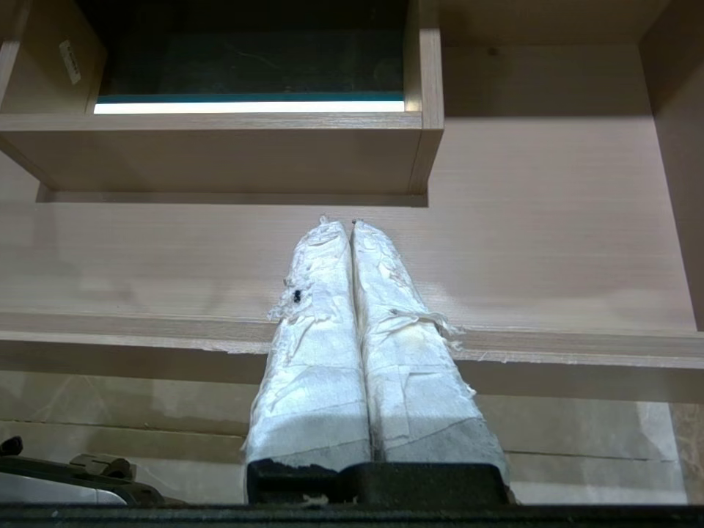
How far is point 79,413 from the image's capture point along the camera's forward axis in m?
0.636

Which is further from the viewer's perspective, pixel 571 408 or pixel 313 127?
pixel 571 408

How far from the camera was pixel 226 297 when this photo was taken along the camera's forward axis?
446mm

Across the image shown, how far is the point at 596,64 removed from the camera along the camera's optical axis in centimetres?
54.2

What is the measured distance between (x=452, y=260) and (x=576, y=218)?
130mm

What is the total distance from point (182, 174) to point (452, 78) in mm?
314

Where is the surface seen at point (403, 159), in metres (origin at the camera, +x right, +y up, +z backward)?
(0.045, 0.093, -0.425)

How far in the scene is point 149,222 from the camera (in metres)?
0.473

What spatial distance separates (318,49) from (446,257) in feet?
1.063

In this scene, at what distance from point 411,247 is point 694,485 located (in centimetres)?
47.8

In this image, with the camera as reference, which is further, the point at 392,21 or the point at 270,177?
the point at 392,21

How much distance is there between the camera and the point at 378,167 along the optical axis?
1.439 ft

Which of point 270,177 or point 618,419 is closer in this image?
point 270,177

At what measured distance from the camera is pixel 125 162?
433mm

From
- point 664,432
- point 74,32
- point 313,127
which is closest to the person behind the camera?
point 313,127

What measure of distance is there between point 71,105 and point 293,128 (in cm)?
29.4

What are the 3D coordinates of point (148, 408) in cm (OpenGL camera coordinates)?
(-28.7, -20.4, -63.9)

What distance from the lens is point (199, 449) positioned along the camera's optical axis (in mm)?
622

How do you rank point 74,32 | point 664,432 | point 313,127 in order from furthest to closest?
point 664,432 > point 74,32 > point 313,127

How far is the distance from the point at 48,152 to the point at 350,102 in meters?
0.332

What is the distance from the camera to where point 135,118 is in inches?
15.17

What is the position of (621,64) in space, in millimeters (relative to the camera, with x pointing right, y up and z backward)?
(292, 218, -542)

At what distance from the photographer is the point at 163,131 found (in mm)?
387
